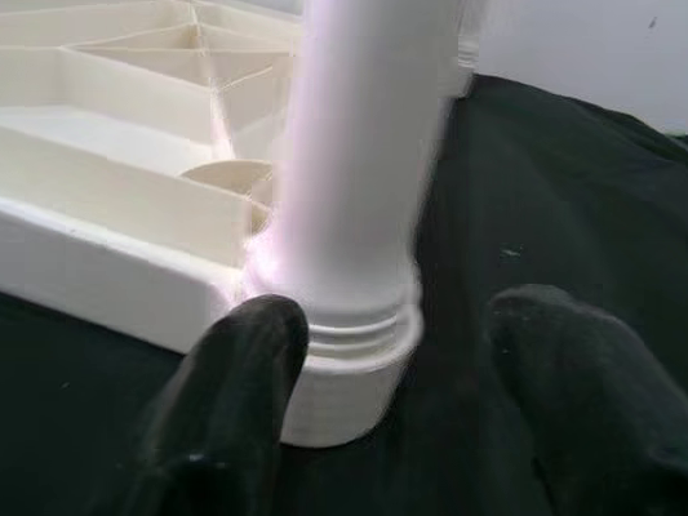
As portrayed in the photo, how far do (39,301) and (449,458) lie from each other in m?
0.137

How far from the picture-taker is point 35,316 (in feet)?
0.551

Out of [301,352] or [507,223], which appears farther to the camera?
[507,223]

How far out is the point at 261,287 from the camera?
13.2 cm

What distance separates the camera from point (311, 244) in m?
0.124

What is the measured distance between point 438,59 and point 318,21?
2.6 centimetres

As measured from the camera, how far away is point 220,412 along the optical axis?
65 mm

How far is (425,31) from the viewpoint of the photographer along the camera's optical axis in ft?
0.341

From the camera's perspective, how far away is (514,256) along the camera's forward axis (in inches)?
10.55

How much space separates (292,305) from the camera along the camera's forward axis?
0.100 metres

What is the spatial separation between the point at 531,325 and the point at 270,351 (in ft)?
0.136

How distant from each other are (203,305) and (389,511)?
75mm

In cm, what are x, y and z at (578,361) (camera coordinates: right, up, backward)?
(3.2, -1.4, -7.0)

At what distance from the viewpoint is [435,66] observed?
10.9 centimetres

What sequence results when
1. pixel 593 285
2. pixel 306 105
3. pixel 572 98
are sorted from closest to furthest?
pixel 306 105 < pixel 593 285 < pixel 572 98

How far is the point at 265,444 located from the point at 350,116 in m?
0.069

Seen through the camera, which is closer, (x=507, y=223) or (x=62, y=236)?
(x=62, y=236)

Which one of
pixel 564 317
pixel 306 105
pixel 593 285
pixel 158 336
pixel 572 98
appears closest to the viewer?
pixel 564 317

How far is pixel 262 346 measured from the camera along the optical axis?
0.258 feet

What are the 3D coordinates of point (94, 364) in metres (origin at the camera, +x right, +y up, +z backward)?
(-0.074, -0.031, -0.157)

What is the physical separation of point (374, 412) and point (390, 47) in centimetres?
9.8

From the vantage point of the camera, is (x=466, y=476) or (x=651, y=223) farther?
(x=651, y=223)

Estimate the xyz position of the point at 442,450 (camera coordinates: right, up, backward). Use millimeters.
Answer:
(29, -57, -154)
